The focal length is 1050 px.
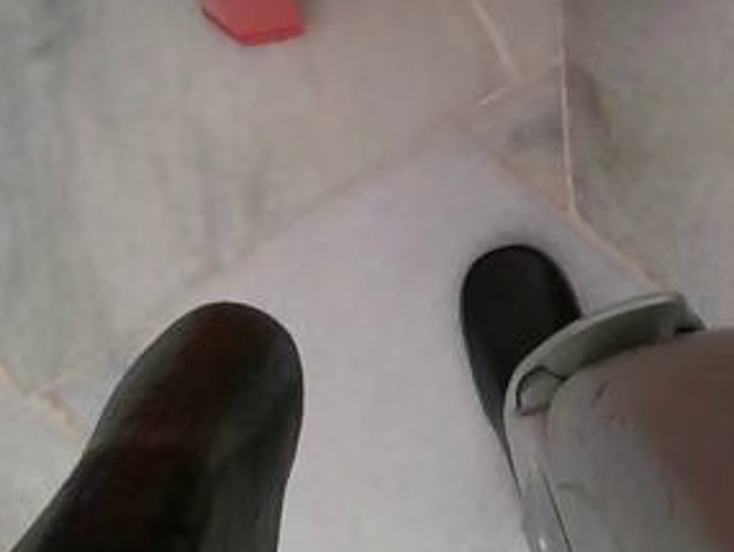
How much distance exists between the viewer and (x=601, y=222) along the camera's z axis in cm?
60.8

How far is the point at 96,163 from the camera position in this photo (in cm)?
65.2

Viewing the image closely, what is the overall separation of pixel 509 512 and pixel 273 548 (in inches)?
21.19

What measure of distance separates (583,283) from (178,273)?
0.805ft

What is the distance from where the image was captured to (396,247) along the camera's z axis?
625 mm

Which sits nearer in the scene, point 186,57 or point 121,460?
point 121,460

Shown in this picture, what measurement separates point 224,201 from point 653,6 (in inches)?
11.02

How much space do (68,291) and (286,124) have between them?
16.9 cm

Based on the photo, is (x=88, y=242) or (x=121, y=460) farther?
(x=88, y=242)

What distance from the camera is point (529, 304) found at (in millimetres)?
592

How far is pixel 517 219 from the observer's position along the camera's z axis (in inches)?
24.19

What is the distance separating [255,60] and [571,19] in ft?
0.62

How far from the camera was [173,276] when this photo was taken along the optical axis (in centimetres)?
64.6

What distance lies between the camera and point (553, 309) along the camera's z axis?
0.59 metres

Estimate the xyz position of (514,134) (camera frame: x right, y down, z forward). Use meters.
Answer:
(0.088, -0.083, 0.614)

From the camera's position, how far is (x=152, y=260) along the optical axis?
64.7 cm

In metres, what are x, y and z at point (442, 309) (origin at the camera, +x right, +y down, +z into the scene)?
(0.046, 0.021, 0.621)

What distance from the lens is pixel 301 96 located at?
2.071 ft

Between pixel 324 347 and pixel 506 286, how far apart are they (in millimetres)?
118

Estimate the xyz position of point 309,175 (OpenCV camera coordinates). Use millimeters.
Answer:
(-33, -59, 631)
